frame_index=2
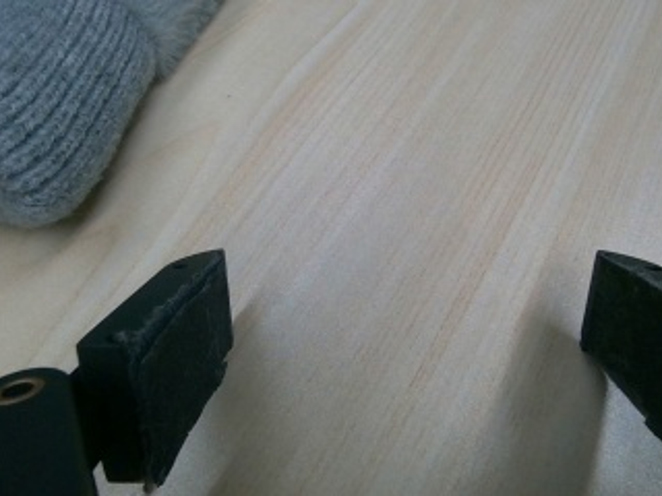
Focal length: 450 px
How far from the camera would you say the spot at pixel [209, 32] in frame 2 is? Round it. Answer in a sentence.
The spot at pixel [209, 32] in frame 2 is at a depth of 6 in.
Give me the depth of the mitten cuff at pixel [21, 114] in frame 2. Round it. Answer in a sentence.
Measured from the camera, the mitten cuff at pixel [21, 114] in frame 2 is 4 in away.
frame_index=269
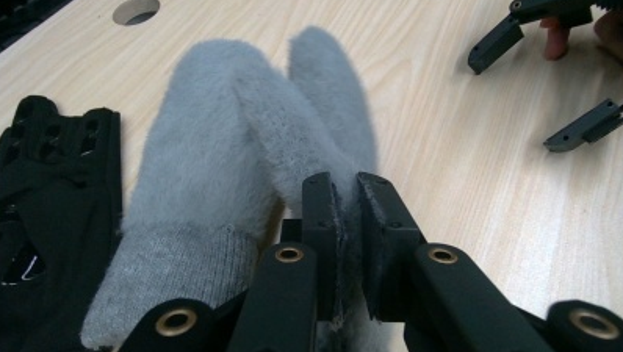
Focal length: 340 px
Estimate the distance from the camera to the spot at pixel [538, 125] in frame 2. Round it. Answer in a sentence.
From the lens, the spot at pixel [538, 125] in frame 2 is about 5 in away.
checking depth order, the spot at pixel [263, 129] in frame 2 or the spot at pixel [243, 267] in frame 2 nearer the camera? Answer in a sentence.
Depth-wise, of the spot at pixel [263, 129] in frame 2 and the spot at pixel [243, 267] in frame 2, the nearer is the spot at pixel [243, 267] in frame 2.
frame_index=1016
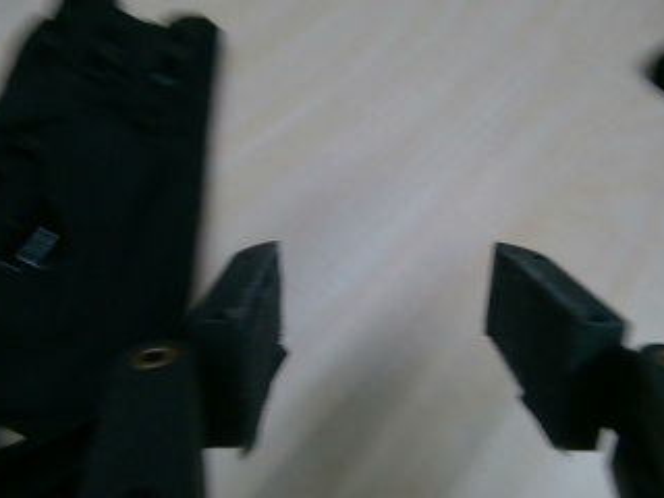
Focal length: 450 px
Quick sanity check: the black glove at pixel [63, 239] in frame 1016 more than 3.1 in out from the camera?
Yep.
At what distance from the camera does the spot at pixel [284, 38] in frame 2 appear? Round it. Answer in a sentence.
Looking through the camera, the spot at pixel [284, 38] in frame 2 is about 6 in away.
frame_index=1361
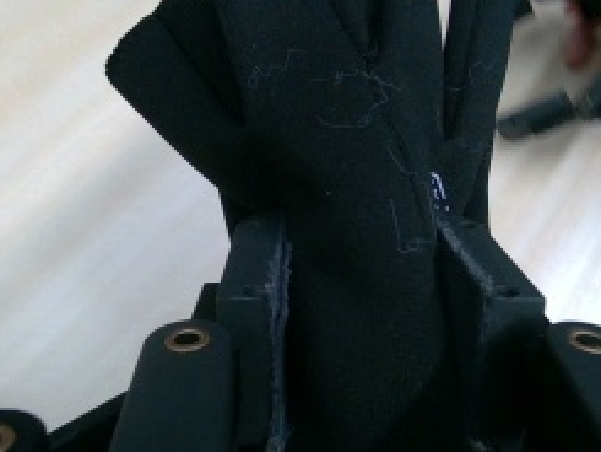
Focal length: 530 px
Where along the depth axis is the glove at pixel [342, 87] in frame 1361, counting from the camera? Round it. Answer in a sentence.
The glove at pixel [342, 87] in frame 1361 appears at a camera distance of 4 in.
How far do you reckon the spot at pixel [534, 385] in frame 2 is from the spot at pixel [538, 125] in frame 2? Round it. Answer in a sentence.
The actual distance between the spot at pixel [534, 385] in frame 2 and the spot at pixel [538, 125] in frame 2 is close to 3 in.
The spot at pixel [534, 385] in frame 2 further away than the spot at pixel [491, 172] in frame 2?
Nope.
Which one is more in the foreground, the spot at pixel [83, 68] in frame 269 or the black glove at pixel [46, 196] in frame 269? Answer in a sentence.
From the camera's viewpoint, the closer of the spot at pixel [83, 68] in frame 269 and the black glove at pixel [46, 196] in frame 269 is the black glove at pixel [46, 196] in frame 269.
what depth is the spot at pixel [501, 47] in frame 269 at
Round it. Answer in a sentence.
The depth of the spot at pixel [501, 47] in frame 269 is 10 in.
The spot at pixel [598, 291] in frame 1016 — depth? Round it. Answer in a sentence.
The range from the camera to the spot at pixel [598, 291] in frame 1016 is 6 in.
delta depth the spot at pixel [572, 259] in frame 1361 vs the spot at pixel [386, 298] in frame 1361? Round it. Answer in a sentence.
The distance from the camera to the spot at pixel [572, 259] in frame 1361 exceeds that to the spot at pixel [386, 298] in frame 1361 by 8 in.
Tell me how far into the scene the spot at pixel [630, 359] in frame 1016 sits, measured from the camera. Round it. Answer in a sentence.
From the lens, the spot at pixel [630, 359] in frame 1016 is about 3 in away.
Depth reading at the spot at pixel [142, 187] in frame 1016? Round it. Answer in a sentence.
The spot at pixel [142, 187] in frame 1016 has a depth from the camera of 6 in.
